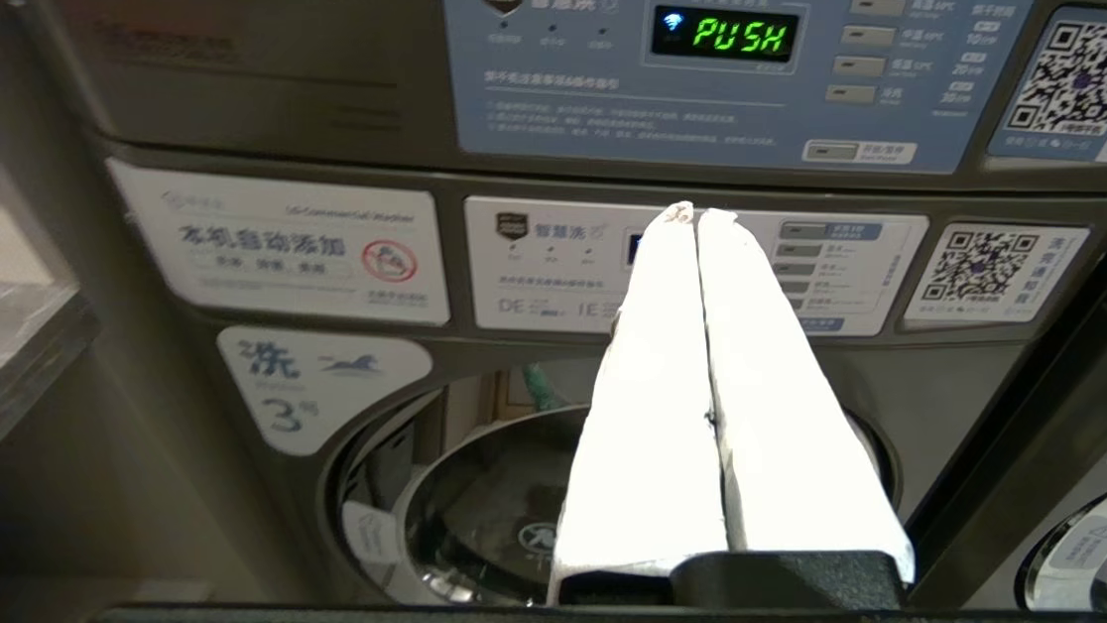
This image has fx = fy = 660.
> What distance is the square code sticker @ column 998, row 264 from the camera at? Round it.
17 inches
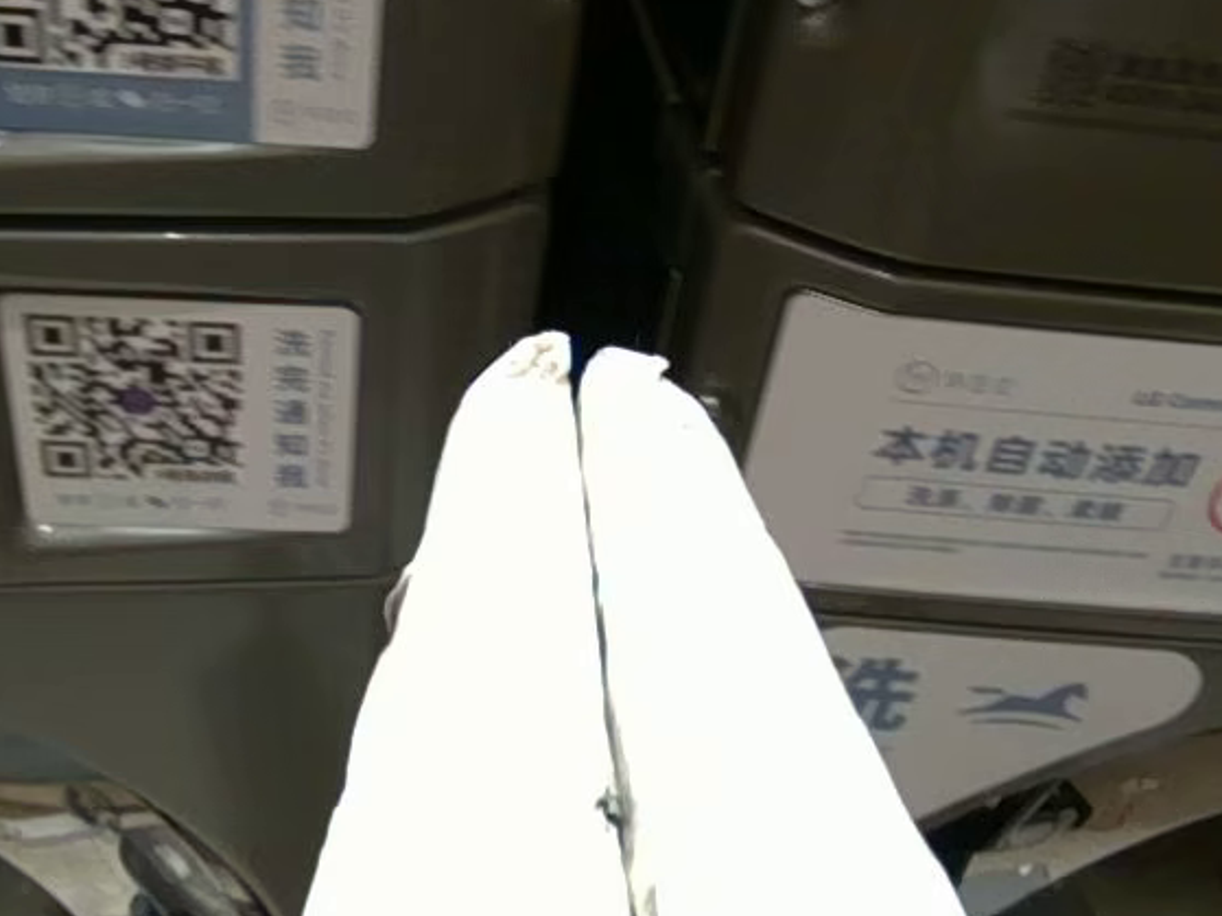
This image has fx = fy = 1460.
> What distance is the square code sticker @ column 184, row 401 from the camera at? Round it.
17 inches
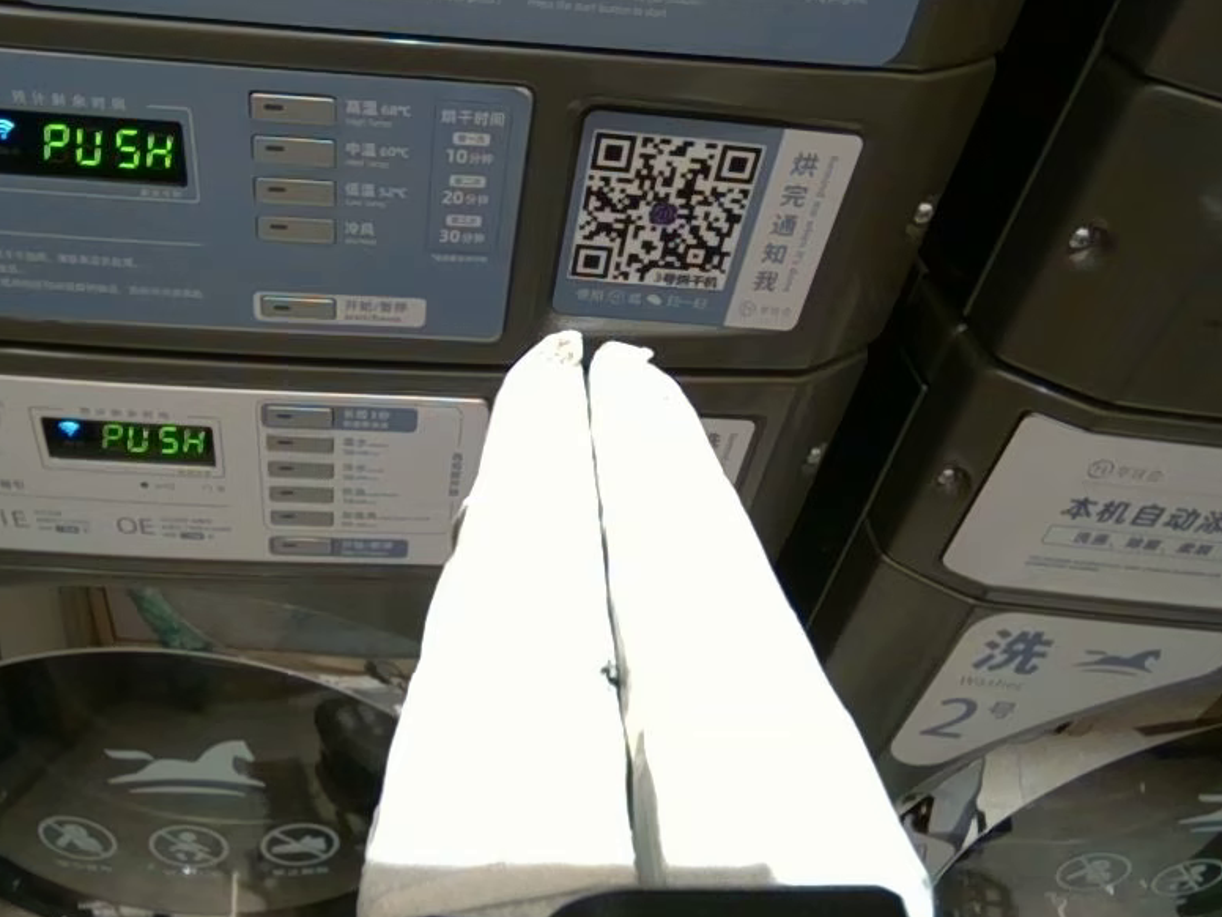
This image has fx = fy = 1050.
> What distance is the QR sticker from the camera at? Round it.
15 inches
